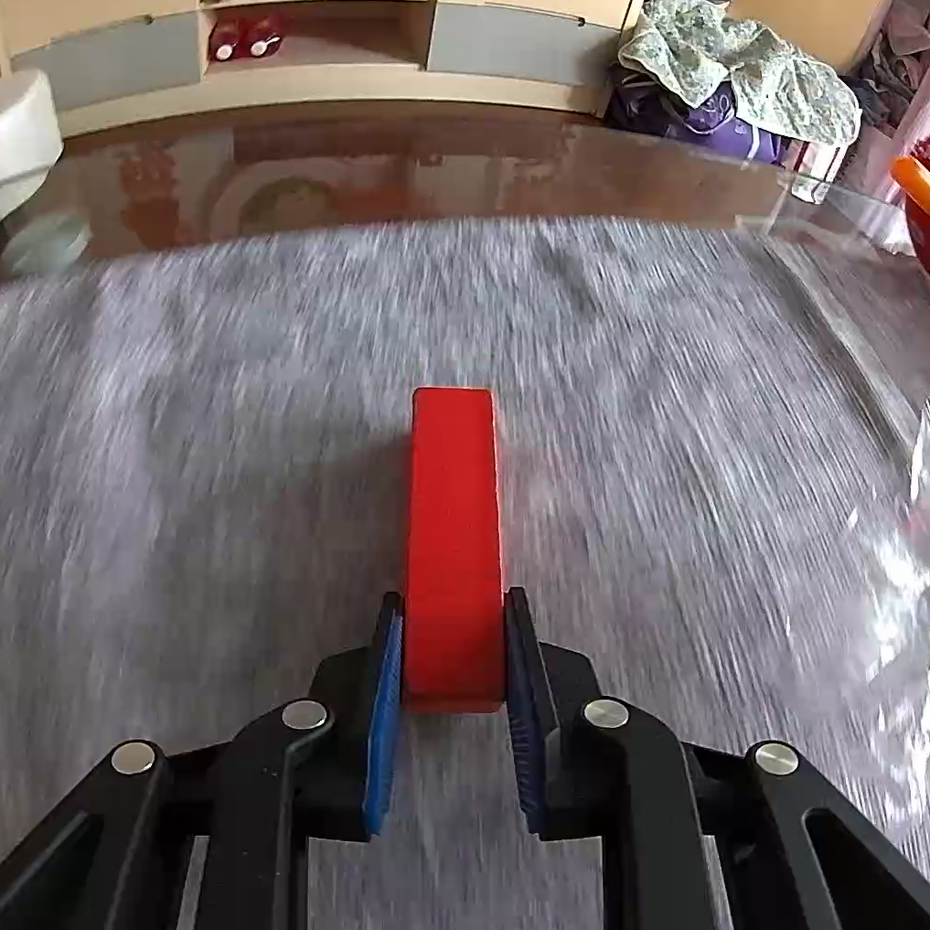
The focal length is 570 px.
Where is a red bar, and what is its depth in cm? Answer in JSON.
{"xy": [453, 572], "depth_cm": 11.7}
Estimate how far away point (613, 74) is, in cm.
109.7
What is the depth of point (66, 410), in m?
0.143
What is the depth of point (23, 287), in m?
0.165
